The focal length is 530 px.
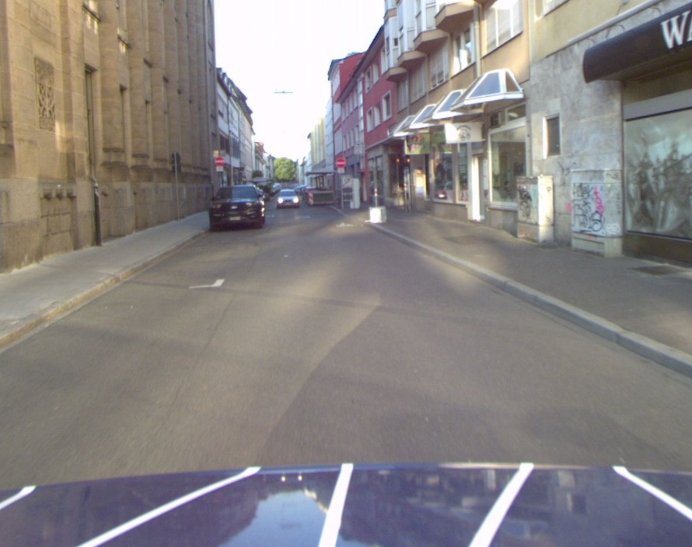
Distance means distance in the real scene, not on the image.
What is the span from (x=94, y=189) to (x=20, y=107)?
3876 mm

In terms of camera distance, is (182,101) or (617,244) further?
(182,101)

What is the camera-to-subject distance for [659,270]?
860 centimetres

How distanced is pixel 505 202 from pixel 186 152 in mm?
21289

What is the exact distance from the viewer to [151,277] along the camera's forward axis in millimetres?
10827

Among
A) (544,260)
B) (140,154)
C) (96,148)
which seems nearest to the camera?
(544,260)

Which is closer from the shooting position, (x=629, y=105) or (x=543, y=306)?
(x=543, y=306)

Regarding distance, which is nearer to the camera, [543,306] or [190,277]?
[543,306]

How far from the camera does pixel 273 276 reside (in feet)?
32.6

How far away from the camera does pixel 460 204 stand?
17.9m

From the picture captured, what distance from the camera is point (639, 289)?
7508mm

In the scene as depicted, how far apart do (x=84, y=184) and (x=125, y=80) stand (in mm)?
7448

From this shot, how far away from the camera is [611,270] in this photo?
883 cm

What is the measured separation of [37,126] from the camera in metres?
11.5

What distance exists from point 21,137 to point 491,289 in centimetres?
952

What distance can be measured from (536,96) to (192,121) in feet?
85.5

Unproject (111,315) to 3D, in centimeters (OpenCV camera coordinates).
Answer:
(-328, 55, 759)

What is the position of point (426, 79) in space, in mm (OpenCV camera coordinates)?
(3328, -7965, 20852)

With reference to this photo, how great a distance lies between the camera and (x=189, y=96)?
29.8 m

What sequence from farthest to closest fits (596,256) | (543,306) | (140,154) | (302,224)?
1. (302,224)
2. (140,154)
3. (596,256)
4. (543,306)

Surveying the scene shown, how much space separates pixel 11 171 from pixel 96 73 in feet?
25.4

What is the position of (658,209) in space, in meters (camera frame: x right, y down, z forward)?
(4.95, -1.04, 8.31)

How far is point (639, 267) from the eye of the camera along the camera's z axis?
894 cm
